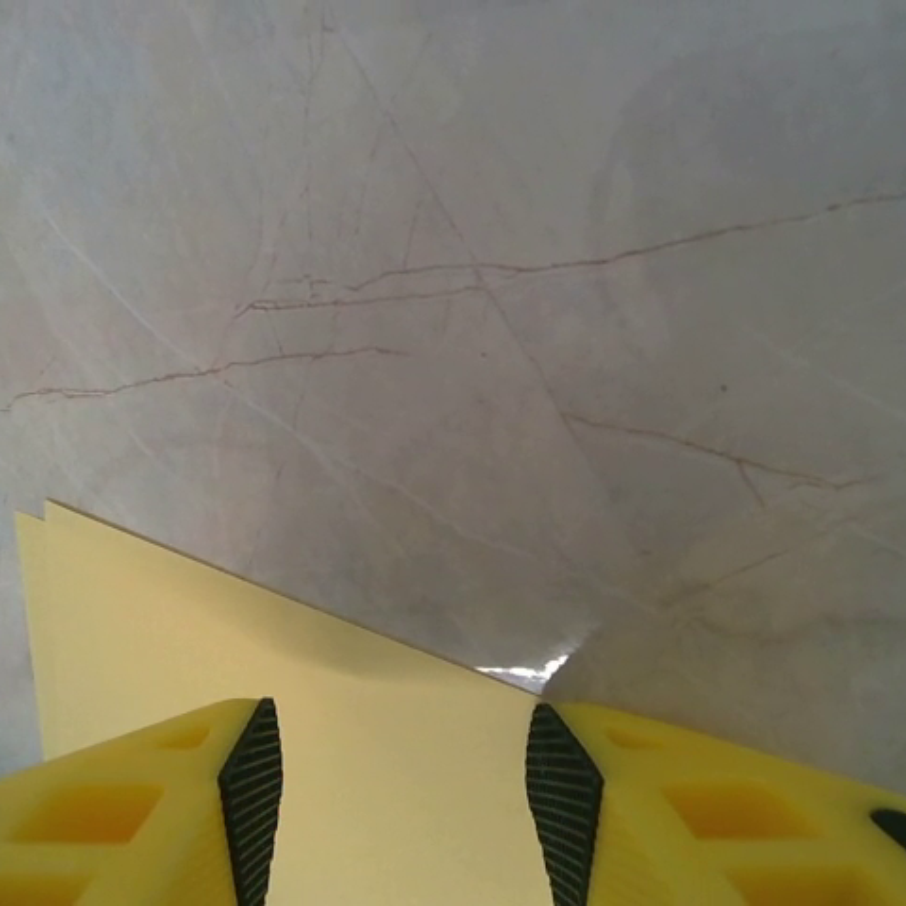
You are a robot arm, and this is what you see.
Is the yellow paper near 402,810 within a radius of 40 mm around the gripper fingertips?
yes
